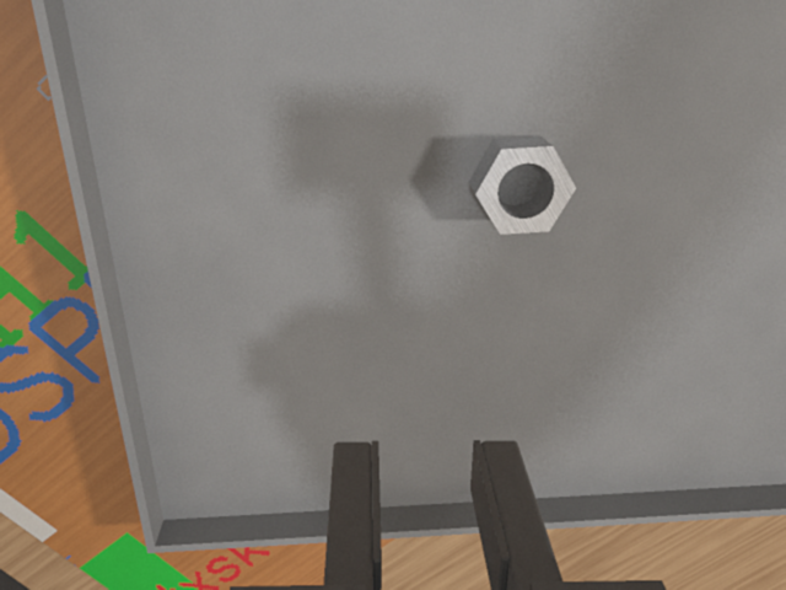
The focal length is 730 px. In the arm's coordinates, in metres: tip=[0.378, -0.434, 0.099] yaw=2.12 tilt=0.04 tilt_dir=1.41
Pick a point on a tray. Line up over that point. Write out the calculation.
Tray: at (386, 278)
Going straight down, the gripper lands at: (388, 236)
Offset right in the image ≈ 0.000 m
Offset up in the image ≈ -0.014 m
Image right, in the arm's axes = (cos(yaw), sin(yaw)) = (cos(2.12), sin(2.12)) = (-0.522, 0.853)
Image up, in the arm's axes = (-sin(yaw), cos(yaw)) = (-0.853, -0.522)
Move = offset right × image right + offset up × image up = 0.000 × (-0.522, 0.853) + (-0.014) × (-0.853, -0.522) = (0.012, 0.007) m
Target = tip + move = (0.378, -0.434) + (0.012, 0.007) = (0.390, -0.427) m
Length of the move = √(0.012² + 0.007²) = 0.014 m
Lined up before the move (within 0.02 m)? 0.014 < 0.02, so yes
